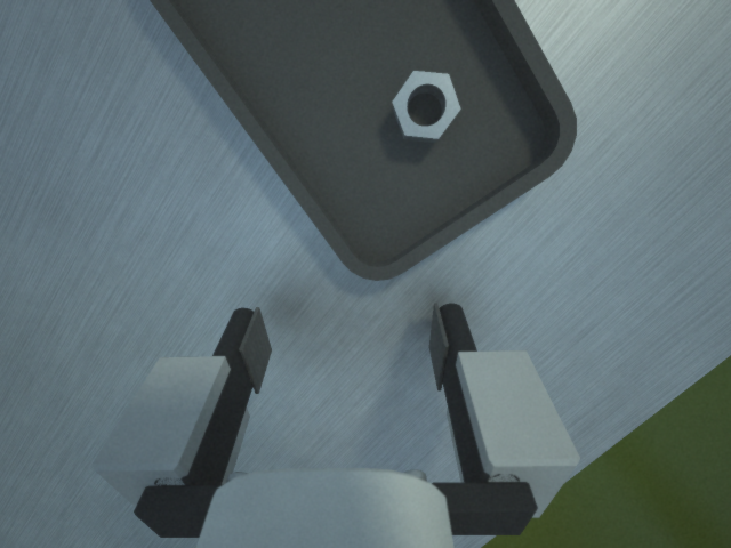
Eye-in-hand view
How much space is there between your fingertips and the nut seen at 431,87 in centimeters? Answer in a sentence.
That's about 8.9 centimeters.
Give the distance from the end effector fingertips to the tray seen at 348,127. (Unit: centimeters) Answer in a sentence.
Distance is 7.5 centimeters.
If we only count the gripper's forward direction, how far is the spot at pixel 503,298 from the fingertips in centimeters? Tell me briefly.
Something like 1.1 centimeters.
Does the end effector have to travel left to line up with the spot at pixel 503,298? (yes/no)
No.
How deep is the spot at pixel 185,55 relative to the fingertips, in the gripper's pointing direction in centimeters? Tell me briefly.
5.3 centimeters or so.
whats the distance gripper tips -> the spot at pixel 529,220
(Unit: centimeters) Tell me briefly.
Something like 8.0 centimeters.
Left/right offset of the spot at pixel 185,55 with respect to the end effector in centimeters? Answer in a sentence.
My estimate is 6.0 centimeters to the left.
